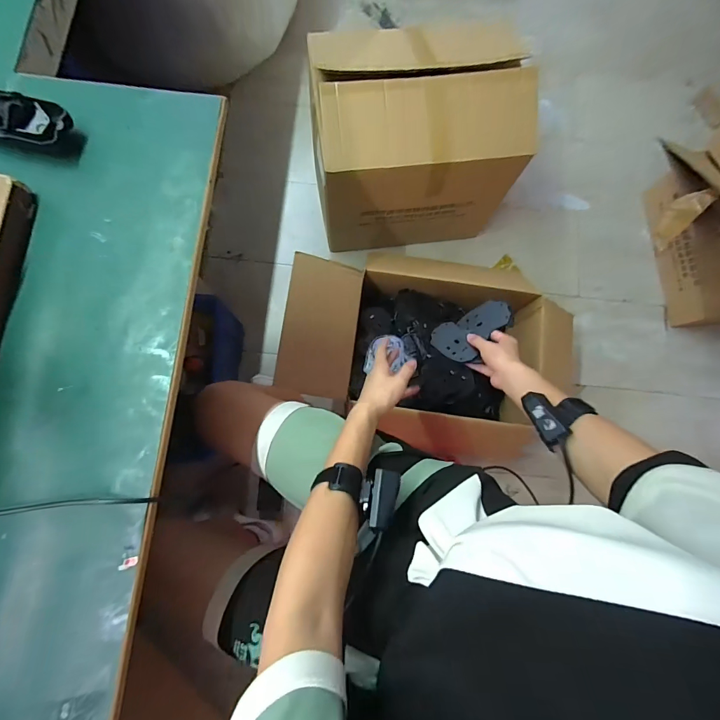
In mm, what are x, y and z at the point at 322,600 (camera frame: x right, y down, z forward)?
(-35, 220, 336)

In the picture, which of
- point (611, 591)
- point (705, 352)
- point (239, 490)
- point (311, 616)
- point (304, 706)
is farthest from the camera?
point (705, 352)

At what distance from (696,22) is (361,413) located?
193.6 cm

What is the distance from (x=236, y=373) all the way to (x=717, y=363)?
1702 mm

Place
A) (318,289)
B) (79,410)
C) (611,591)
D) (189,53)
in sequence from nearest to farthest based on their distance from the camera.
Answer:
(611,591)
(79,410)
(318,289)
(189,53)

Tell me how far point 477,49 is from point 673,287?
3.122 ft

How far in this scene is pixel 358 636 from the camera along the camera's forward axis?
0.410 m

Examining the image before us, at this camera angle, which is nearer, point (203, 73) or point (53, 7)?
point (53, 7)

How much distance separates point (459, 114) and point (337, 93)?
10.93 inches

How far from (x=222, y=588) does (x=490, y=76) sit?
1.097 meters

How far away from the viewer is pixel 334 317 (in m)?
0.838

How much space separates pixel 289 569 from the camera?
354 millimetres

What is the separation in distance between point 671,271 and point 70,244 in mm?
1534

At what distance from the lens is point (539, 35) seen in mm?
1499

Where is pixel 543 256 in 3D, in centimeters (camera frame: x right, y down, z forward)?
(64.4, -36.3, 128.7)

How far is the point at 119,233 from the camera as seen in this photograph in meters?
0.410

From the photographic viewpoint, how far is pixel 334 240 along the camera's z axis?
3.652ft

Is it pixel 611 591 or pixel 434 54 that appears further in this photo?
pixel 434 54

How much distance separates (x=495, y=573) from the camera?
0.300m

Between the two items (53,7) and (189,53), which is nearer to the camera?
(53,7)

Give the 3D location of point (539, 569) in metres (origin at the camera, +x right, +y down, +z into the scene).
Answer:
(0.136, 0.159, 0.278)

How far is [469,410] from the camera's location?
973 millimetres

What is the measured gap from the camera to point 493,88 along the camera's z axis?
822mm
